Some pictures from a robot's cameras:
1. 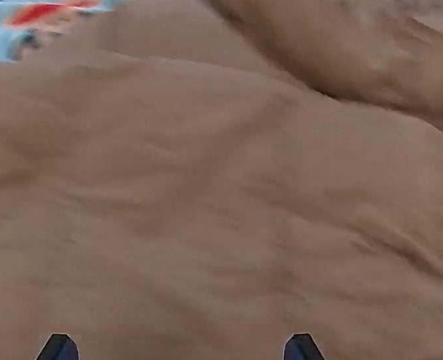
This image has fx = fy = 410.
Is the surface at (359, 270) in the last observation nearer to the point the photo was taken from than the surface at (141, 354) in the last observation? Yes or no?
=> No
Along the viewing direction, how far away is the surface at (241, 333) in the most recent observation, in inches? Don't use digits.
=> Six inches
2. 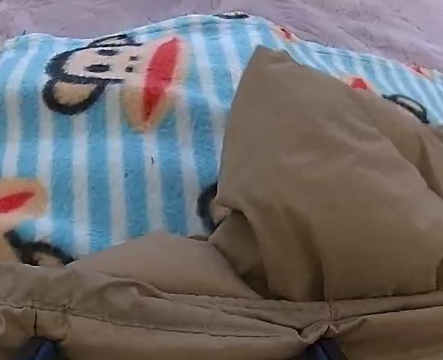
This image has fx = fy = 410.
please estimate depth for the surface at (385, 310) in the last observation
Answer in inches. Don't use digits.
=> Five inches
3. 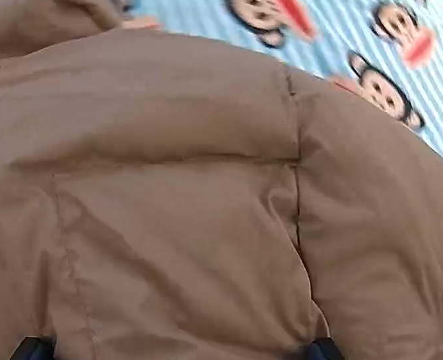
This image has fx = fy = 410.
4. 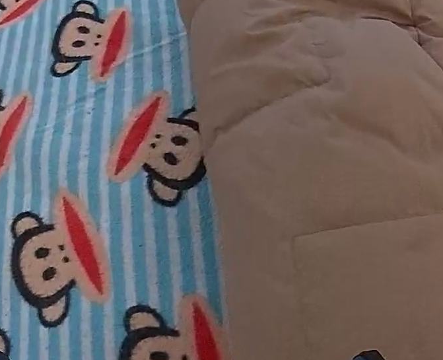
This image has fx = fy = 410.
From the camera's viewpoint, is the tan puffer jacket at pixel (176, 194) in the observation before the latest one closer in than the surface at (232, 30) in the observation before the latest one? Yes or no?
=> Yes
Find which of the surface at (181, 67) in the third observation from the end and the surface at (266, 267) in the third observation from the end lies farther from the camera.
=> The surface at (181, 67) in the third observation from the end
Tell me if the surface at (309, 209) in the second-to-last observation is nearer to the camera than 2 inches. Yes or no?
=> No
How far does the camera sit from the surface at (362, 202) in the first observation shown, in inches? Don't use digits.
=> Seven inches
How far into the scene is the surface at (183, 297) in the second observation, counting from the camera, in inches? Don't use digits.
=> Four inches
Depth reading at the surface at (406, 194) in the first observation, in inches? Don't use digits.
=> Eight inches
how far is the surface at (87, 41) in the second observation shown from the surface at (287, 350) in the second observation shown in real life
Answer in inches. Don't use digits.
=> Eight inches
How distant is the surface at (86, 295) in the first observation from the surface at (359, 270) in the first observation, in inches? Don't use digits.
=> Five inches
